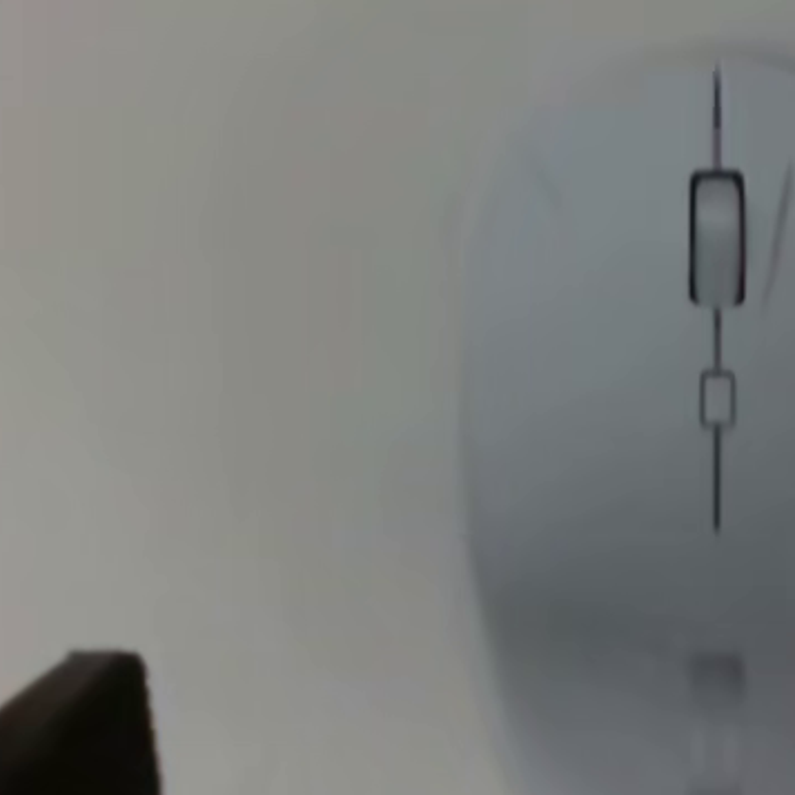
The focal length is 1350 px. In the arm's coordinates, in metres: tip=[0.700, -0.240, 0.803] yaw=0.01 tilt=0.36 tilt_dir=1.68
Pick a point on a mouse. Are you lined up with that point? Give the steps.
Mouse: at (718, 493)
Where the gripper would land: (598, 581)
Error right in the image: about 0.014 m
Error up in the image: about 0.011 m
Image right, in the arm's axes = (cos(yaw), sin(yaw)) = (cos(0.01), sin(0.01)) = (1.000, 0.010)
Image up, in the arm's axes = (-sin(yaw), cos(yaw)) = (-0.010, 1.000)
Move = error right * image right + error up * image up = 0.014 * (1.000, 0.010) + 0.011 * (-0.010, 1.000) = (0.014, 0.011) m
New position = tip + move = (0.700, -0.240) + (0.014, 0.011) = (0.714, -0.229) m
Length of the move = sqrt(0.014^2 + 0.011^2) = 0.018 m
Lined up (within 0.02 m)? 0.018 < 0.02, so yes
